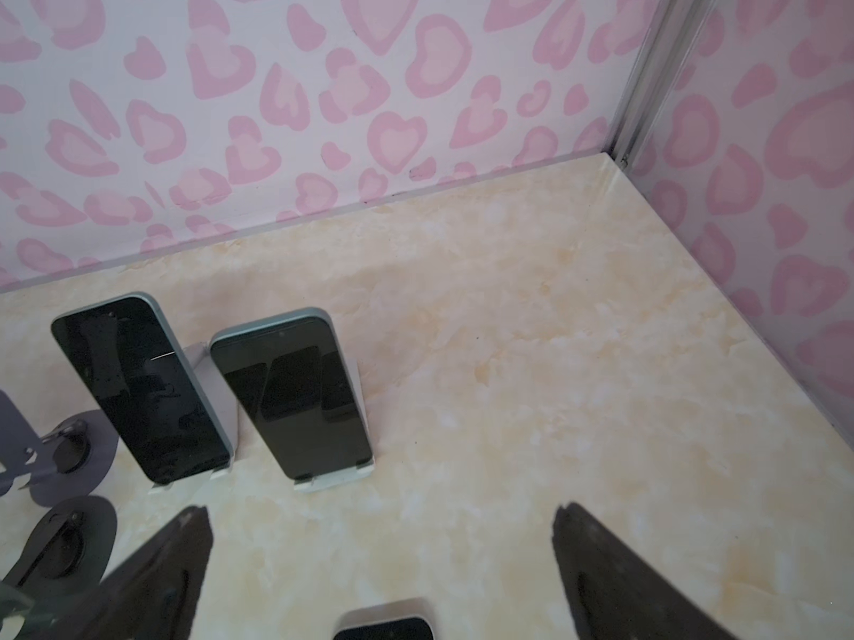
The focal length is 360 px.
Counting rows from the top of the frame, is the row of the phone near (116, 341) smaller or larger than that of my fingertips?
smaller

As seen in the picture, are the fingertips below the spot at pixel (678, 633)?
no

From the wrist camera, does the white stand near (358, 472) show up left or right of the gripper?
left

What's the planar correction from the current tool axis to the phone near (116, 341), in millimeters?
182 millimeters left, then 33 millimeters down

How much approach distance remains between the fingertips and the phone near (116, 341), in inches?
6.0 inches

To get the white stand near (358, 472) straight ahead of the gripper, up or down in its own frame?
down

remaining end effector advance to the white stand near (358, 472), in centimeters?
14.3 centimeters

